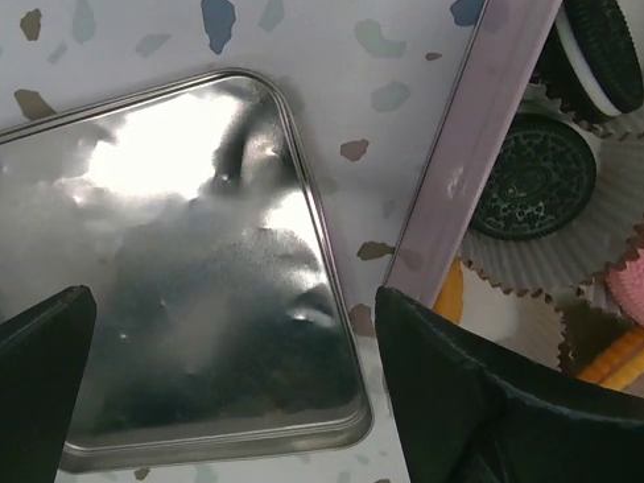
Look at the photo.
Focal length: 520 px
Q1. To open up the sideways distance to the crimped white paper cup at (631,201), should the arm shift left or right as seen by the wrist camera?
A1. Left

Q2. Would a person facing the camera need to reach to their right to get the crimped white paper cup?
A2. No

